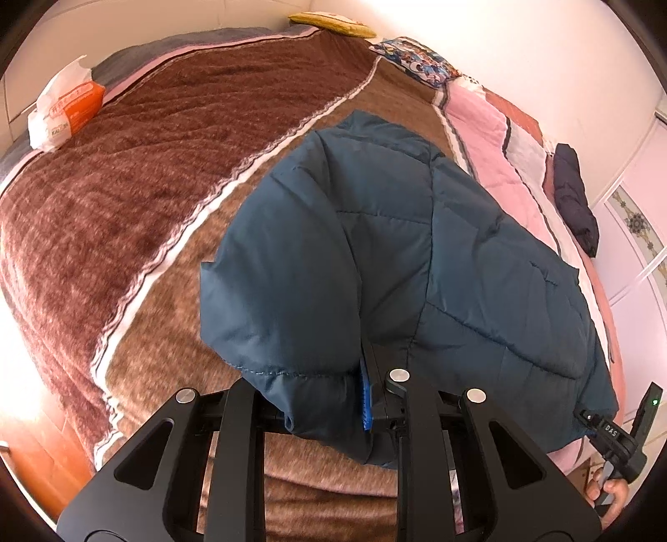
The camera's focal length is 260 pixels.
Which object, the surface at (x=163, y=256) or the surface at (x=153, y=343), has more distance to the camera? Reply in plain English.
The surface at (x=163, y=256) is deeper.
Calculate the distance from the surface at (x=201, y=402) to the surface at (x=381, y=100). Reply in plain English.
The distance is about 72.4 cm.
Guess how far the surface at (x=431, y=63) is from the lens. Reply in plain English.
Maybe 82.9 cm.
